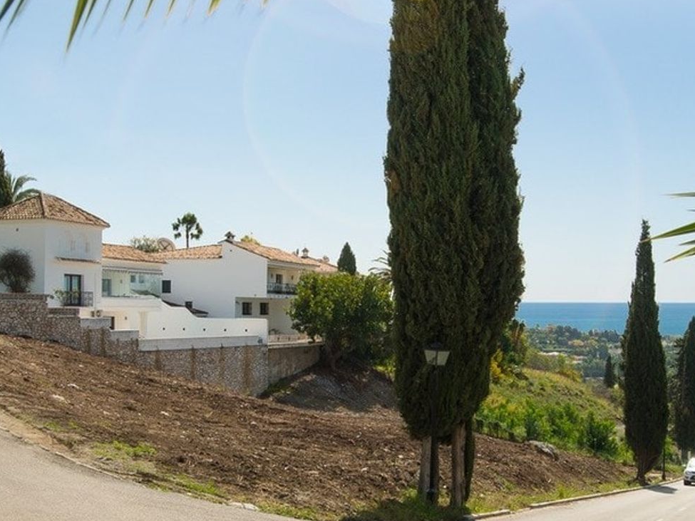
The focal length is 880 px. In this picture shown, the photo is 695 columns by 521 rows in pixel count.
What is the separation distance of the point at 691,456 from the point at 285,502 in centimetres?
6047

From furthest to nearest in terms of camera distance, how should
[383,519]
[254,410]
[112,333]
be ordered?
[112,333] → [254,410] → [383,519]

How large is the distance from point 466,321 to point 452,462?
10.7ft

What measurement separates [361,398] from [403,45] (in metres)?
29.5

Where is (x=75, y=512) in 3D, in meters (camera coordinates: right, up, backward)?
(-3.99, -3.70, -12.75)

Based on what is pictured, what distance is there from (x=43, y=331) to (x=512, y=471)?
18.1 m

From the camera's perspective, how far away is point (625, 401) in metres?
43.1

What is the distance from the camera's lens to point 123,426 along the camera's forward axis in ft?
66.9

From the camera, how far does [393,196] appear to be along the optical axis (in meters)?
19.2

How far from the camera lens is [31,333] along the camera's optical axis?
108 ft

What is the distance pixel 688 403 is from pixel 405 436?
1822 inches

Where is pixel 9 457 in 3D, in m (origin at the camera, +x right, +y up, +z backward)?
(-6.23, -3.63, -16.02)

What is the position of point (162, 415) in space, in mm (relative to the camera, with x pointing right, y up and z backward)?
(-4896, -4129, -23128)

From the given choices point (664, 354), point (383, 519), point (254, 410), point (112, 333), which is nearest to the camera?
point (383, 519)

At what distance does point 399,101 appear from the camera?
749 inches

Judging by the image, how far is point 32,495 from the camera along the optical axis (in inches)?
531

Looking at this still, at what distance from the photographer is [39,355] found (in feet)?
93.7

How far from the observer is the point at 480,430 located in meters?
35.4

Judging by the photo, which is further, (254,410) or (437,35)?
(254,410)

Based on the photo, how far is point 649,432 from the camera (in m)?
42.4

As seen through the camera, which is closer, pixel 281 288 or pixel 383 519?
pixel 383 519

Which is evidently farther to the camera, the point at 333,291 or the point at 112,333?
the point at 333,291

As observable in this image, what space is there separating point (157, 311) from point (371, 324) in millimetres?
13406
